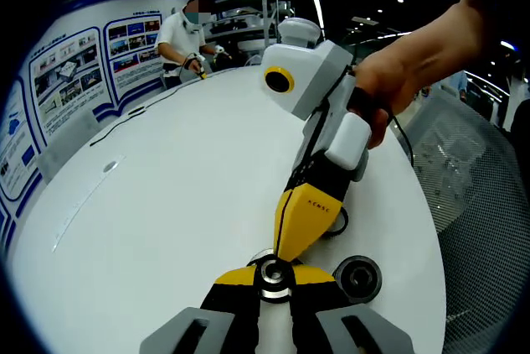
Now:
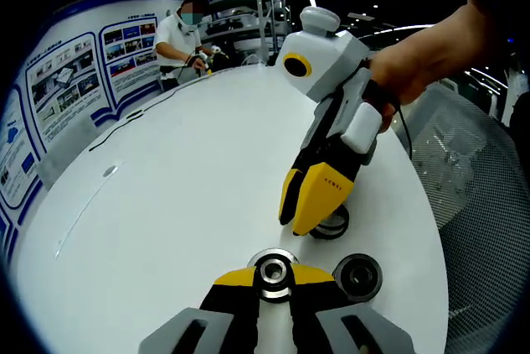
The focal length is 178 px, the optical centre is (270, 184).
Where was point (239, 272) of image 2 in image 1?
[240, 271]
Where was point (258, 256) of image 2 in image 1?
[258, 256]
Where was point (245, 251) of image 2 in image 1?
[243, 251]
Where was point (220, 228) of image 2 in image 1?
[221, 227]
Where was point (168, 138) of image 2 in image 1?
[170, 136]
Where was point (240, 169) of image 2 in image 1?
[242, 169]
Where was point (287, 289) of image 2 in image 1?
[287, 290]
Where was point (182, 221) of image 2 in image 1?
[183, 220]
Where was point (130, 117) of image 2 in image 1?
[131, 114]
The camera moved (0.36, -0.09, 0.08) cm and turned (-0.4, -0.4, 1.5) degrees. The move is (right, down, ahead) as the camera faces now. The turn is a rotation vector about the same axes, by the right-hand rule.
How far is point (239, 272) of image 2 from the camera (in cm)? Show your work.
Same point in image 1: (240, 271)
Lens distortion: too large to triangulate
Estimated depth ≈ 9.9 cm
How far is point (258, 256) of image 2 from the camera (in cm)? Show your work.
Same point in image 1: (258, 256)
Lens distortion: small
Without the rotation = (258, 256) rotated by (0.4, 0.4, -1.5) degrees = (261, 255)
Parallax in x = 261 - 258 = 3 px, too small to triangulate
Estimated depth ≈ 13.1 cm
